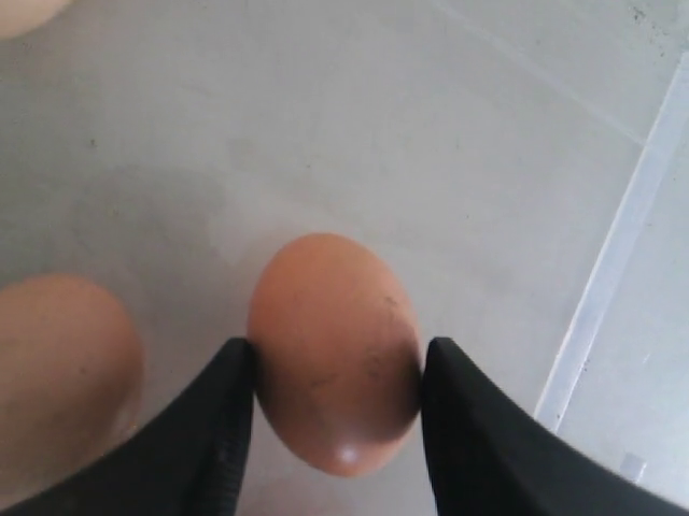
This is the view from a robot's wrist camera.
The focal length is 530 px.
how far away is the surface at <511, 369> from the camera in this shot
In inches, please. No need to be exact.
7 in.

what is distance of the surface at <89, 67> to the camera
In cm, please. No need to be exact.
14 cm.

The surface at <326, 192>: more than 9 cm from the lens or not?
Yep.

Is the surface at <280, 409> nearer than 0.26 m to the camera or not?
Yep.

